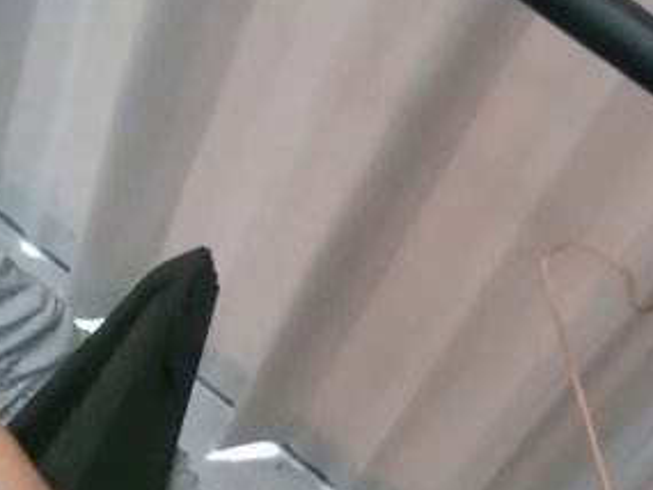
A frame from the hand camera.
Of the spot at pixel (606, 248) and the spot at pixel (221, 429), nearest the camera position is the spot at pixel (606, 248).
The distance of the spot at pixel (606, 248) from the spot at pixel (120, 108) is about 3 feet.
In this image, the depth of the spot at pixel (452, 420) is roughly 4 feet.
